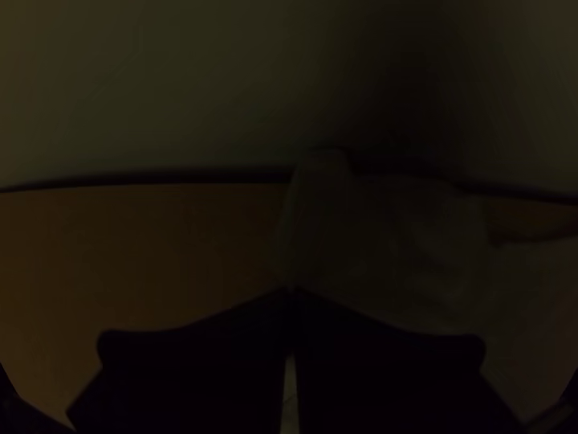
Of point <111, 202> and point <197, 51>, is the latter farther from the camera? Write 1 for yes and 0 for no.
0

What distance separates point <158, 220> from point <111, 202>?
About 4.4 centimeters

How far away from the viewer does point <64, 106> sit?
About 12.9 centimeters

